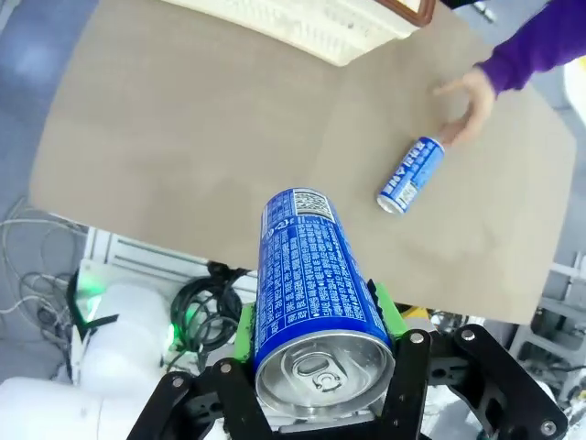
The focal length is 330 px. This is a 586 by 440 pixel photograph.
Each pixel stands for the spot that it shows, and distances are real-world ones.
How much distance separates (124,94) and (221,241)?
247 mm

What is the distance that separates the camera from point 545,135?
2.168 feet

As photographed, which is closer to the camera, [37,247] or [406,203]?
[406,203]

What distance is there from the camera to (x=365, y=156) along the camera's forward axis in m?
0.507

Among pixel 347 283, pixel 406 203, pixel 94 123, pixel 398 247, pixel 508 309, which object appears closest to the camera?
pixel 347 283

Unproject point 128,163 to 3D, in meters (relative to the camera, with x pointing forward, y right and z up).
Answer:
(0.404, -0.221, 0.083)

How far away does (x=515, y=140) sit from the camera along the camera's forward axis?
620 mm

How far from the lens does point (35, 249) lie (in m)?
1.111

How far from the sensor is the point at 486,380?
0.259 feet

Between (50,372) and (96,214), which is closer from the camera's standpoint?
(96,214)

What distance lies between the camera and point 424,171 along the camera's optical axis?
494 millimetres

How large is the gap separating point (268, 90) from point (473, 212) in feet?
1.518

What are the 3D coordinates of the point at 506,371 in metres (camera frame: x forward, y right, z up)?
(0.076, 0.062, -0.043)

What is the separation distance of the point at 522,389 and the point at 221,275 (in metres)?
0.537

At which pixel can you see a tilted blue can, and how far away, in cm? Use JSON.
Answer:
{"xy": [307, 266], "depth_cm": 12.7}

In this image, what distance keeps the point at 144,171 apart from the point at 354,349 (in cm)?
39.6

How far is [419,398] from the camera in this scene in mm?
73

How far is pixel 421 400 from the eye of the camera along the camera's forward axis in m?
0.073
